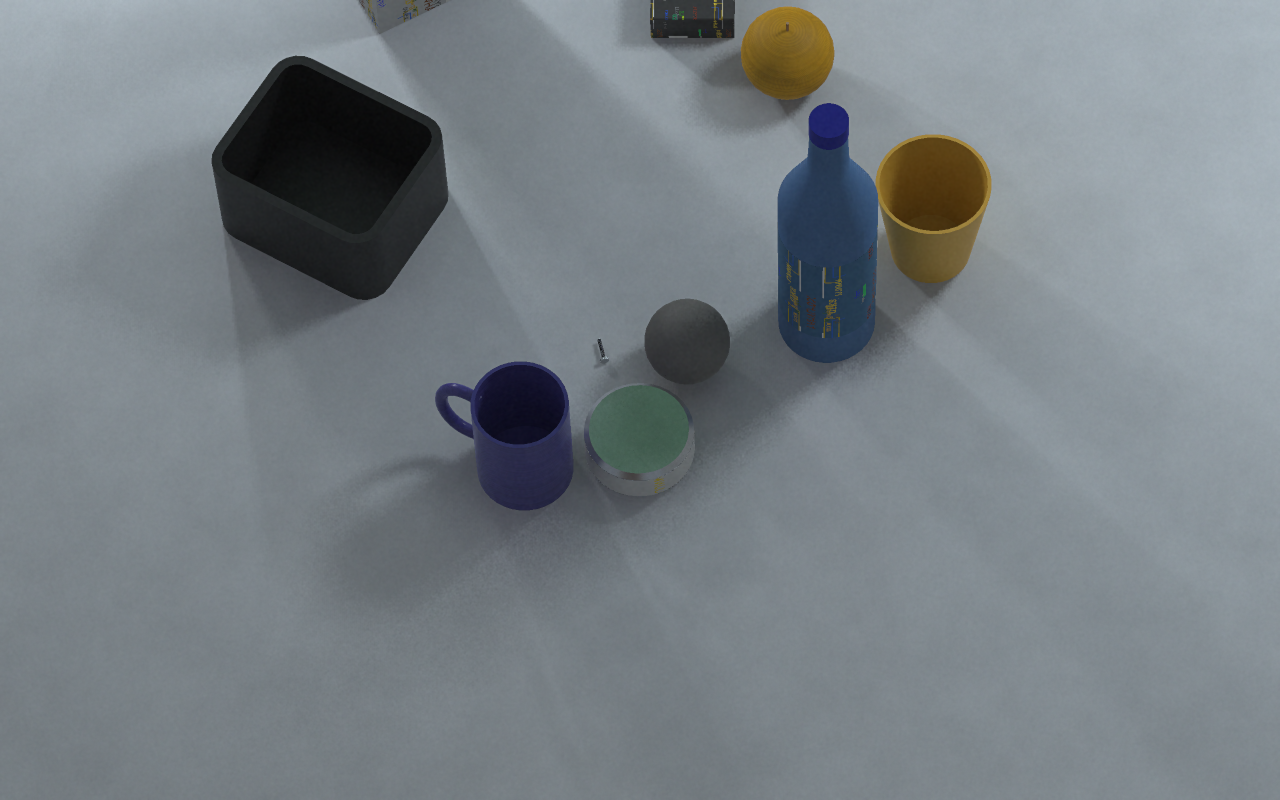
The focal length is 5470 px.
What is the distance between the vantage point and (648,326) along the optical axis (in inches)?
166.48

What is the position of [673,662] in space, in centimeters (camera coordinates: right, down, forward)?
(2.5, 19.9, 414.3)

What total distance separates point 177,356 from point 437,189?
0.243 meters

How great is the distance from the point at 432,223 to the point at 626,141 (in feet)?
0.561

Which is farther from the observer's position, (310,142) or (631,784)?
(310,142)

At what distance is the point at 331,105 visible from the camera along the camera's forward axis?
433.2cm

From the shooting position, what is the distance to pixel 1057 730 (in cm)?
410.8

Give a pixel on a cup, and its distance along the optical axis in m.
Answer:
(932,204), 4.309 m

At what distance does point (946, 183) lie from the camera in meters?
4.284

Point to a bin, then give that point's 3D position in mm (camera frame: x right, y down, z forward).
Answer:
(330, 177), at (-246, -177, 4350)

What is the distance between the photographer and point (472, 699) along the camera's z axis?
413.2cm

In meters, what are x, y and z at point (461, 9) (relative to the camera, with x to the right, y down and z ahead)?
(-0.145, -0.316, 4.426)

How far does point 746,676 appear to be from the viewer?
4136mm

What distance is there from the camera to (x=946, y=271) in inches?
168.38

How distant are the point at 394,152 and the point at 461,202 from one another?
0.066 m

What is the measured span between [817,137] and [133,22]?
0.691m

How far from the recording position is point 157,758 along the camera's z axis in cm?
411.6
